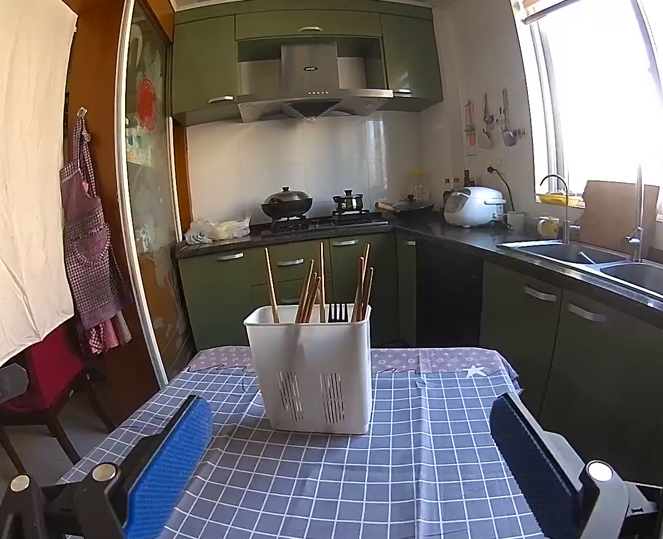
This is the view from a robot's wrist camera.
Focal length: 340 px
(1) Point [529, 358] and point [411, 74]: which is further from the camera?
Solution: Point [411, 74].
(2) Which is nearer in depth, point [337, 14] or point [250, 385]?
Solution: Point [250, 385].
(3) Need depth of point [285, 314] from the camera.
Solution: About 0.43 m.
(4) Is point [554, 89] nearer to the camera than point [363, 104], or the other way round?
Solution: Point [554, 89].
(5) how far is point [529, 358] from point [250, 385] in real life
Solution: About 0.83 m.
(6) So how far is point [337, 14] from point [363, 104]?
Solution: About 0.67 m.
